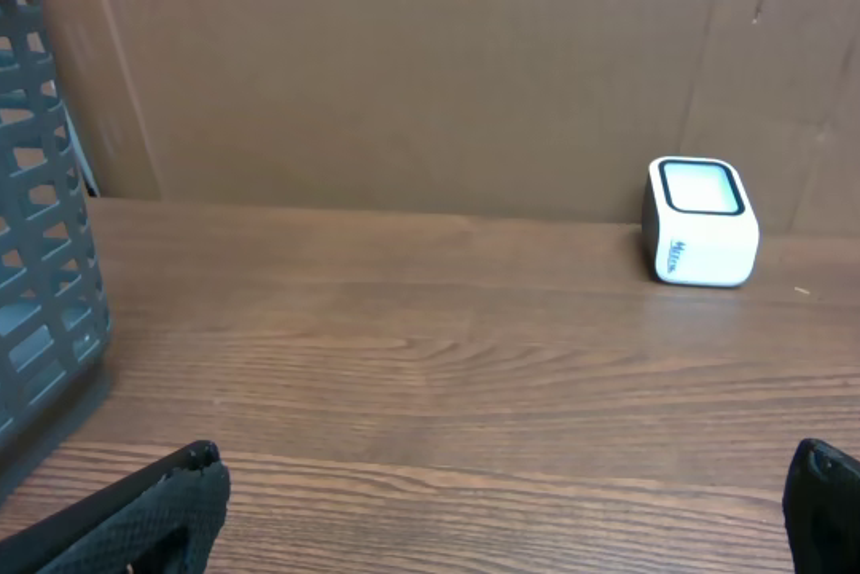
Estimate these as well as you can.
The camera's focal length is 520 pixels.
Along where the gripper points, the separation between its tips and the grey basket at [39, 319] is 17 centimeters.
Compared with the jaws, the grey basket is off to the left.
